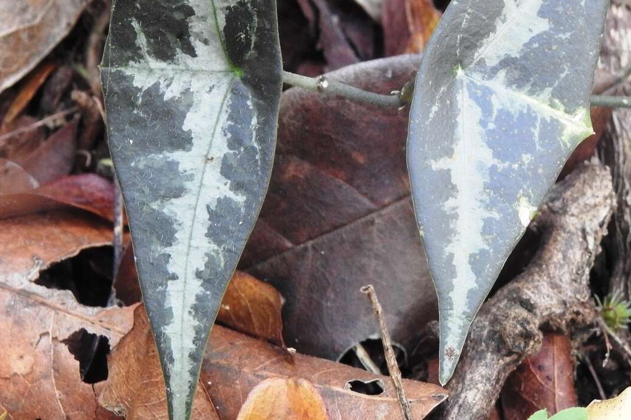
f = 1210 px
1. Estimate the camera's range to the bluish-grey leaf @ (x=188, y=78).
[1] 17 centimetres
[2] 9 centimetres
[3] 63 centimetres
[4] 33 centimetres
1
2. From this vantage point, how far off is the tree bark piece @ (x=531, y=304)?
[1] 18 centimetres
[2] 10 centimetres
1
